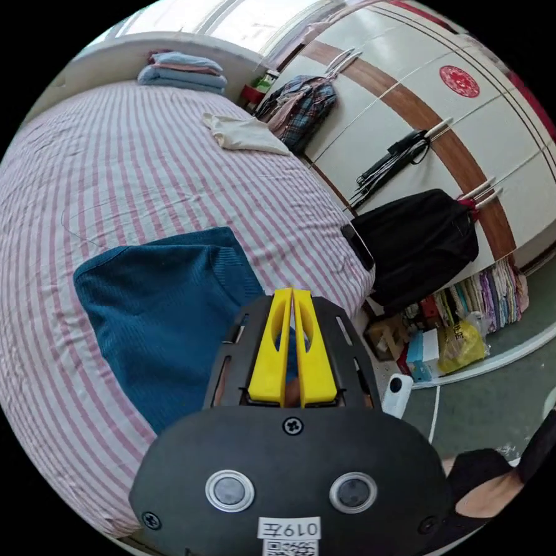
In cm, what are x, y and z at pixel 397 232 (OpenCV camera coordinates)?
(113.5, -45.1, 141.1)

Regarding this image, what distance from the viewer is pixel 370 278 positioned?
788 millimetres

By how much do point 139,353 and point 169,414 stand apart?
0.119 metres

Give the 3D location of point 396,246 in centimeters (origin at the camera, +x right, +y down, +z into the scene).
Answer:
(112.9, -32.1, 144.6)

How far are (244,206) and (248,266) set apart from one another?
0.735ft

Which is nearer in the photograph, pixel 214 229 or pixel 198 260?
pixel 198 260

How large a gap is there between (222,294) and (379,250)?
165.8cm

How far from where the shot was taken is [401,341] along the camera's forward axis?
172.4 cm

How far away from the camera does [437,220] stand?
43.99 inches

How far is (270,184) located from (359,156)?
152.6 cm

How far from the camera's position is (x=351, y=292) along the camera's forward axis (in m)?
0.650

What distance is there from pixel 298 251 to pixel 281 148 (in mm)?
690

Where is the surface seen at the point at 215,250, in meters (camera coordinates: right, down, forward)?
(-0.152, -0.068, 0.410)

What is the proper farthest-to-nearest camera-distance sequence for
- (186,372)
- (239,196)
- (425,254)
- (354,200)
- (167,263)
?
1. (354,200)
2. (425,254)
3. (239,196)
4. (167,263)
5. (186,372)

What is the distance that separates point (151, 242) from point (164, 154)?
40.2 cm

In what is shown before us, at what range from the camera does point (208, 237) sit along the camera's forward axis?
41.9cm

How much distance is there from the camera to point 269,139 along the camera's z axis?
0.811m

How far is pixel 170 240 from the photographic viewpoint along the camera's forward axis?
366mm

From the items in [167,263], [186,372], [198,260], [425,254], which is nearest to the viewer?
[186,372]

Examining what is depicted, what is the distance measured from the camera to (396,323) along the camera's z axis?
1.820m

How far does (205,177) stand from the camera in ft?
1.704

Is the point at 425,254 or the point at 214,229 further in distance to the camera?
the point at 425,254

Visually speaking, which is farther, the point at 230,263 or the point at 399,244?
the point at 399,244
